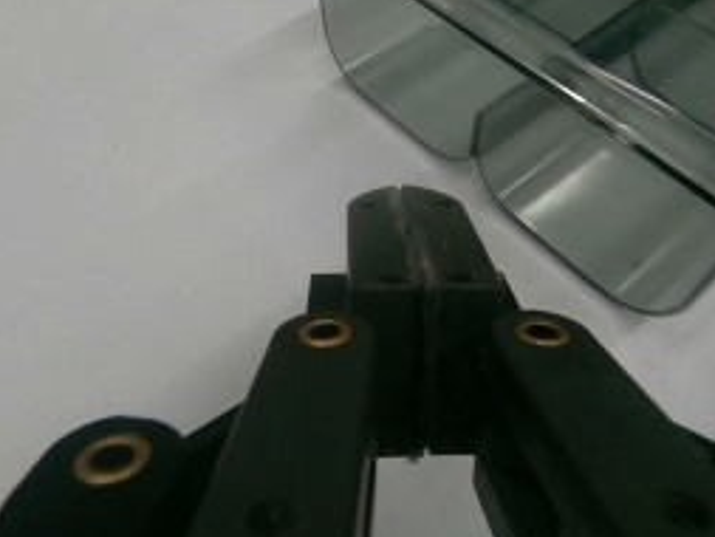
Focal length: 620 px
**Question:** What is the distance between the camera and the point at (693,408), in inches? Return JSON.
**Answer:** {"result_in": 5.1}

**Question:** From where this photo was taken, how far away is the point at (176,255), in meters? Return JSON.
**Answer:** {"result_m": 0.159}

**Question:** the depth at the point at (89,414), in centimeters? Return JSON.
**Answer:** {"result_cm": 13.9}

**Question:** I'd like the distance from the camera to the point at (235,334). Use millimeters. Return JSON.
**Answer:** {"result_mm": 147}

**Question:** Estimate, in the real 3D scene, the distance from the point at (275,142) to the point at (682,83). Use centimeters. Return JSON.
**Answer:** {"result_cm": 12.0}

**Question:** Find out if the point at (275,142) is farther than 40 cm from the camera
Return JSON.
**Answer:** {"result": false}

